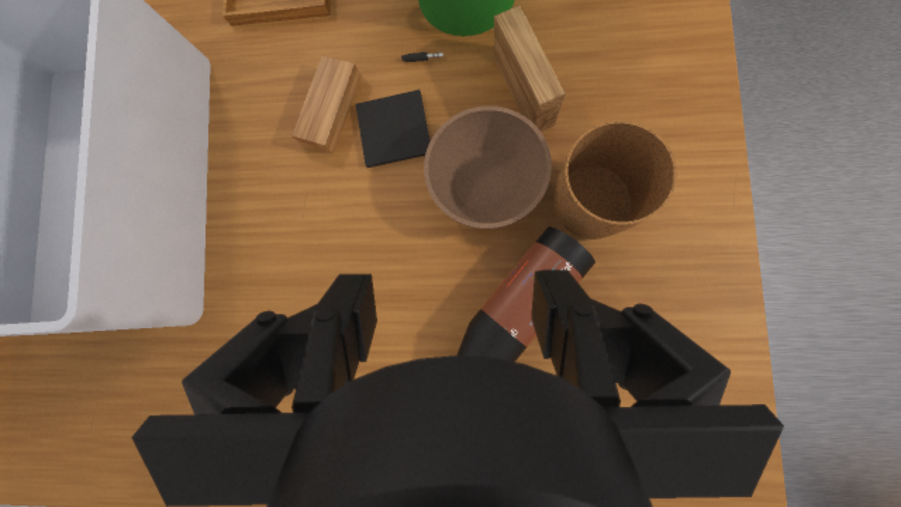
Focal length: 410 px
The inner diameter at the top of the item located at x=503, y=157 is 8.6 centimetres.
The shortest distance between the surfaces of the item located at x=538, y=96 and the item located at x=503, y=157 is 0.7 centimetres.
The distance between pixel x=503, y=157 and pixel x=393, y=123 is 9.7 centimetres.
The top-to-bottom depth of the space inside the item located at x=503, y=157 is 3.6 centimetres.
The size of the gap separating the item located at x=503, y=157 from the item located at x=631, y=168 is 0.6 centimetres.
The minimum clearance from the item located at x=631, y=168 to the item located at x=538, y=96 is 3.7 centimetres.
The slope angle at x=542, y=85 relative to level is 0°.
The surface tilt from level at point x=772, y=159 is 0°.
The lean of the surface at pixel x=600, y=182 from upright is 90°.
